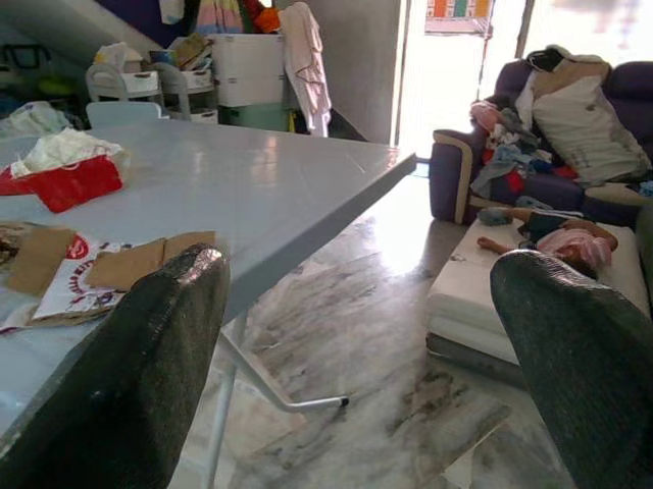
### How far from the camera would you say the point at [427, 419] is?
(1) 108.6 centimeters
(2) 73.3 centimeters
(1) 108.6 centimeters

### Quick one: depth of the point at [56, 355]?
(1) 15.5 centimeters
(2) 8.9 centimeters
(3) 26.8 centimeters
(3) 26.8 centimeters

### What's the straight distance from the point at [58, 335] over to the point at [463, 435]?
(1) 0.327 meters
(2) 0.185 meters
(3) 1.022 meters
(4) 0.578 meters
(3) 1.022 meters

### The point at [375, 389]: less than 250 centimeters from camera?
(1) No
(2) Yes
(2) Yes

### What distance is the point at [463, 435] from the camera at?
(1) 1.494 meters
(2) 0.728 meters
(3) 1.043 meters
(3) 1.043 meters

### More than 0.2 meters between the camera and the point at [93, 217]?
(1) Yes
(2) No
(1) Yes

